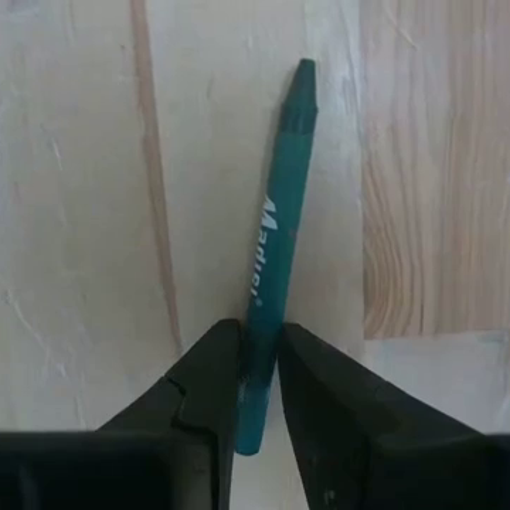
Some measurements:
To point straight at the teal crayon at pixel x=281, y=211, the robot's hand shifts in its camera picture up.
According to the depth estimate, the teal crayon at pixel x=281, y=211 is 90 millimeters from the camera.
